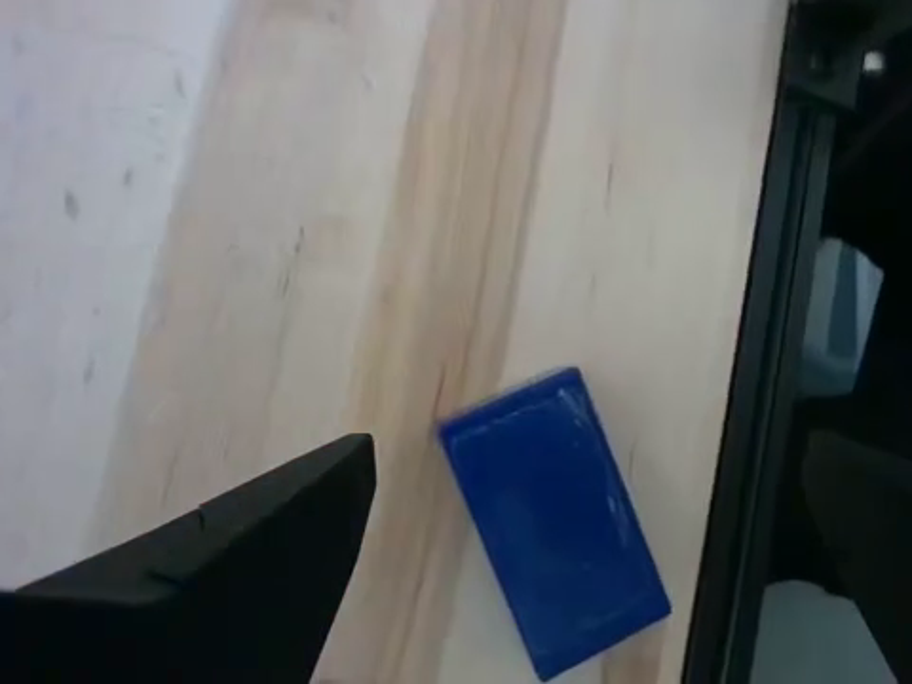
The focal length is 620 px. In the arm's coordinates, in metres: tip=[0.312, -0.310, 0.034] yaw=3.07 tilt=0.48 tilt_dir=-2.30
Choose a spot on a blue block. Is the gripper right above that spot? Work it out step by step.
Blue block: at (525, 445)
Spot straight below the gripper: (545, 437)
Gap right in the picture ~ -0.005 m
Gap up in the picture ~ -0.001 m
Picture right, in the arm's axes = (cos(yaw), sin(yaw)) = (cos(3.07), sin(3.07)) = (-0.997, 0.072)
Picture up, in the arm's axes = (-sin(yaw), cos(yaw)) = (-0.072, -0.997)
Move = gap right * picture right + gap up * picture up = -0.005 * (-0.997, 0.072) + (-0.001) * (-0.072, -0.997) = (0.005, 0.001) m
Goal = tip + move = (0.312, -0.310) + (0.005, 0.001) = (0.317, -0.309) m
Length of the move = sqrt(0.005**2 + 0.001**2) = 0.005 m
Lined up (within 0.02 m)? 0.005 < 0.02, so yes
